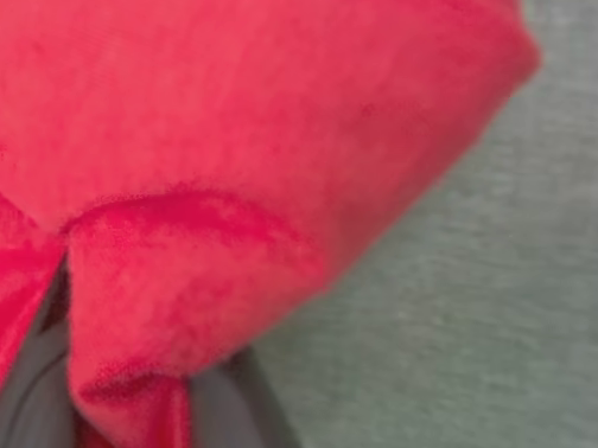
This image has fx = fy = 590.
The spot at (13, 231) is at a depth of 13 cm.
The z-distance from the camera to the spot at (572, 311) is 13 cm.
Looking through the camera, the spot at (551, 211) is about 13 cm away.
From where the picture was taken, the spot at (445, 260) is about 13 cm away.
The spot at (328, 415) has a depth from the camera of 13 cm.
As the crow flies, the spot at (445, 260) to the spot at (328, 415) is 4 cm.
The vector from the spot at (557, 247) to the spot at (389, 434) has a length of 5 cm.
